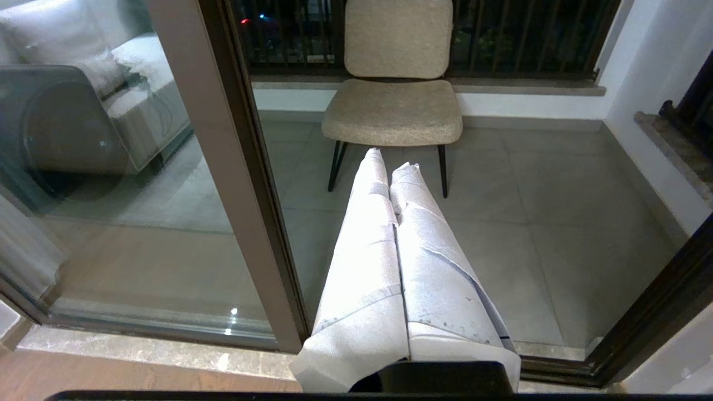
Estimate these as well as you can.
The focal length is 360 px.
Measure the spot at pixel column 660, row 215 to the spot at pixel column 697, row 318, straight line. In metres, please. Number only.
0.960
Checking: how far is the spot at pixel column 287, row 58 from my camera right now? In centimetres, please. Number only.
216.4
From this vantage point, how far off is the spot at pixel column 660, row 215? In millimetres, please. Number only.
1482
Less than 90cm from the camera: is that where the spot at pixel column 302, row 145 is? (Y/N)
N
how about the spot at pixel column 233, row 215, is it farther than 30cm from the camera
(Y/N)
Y
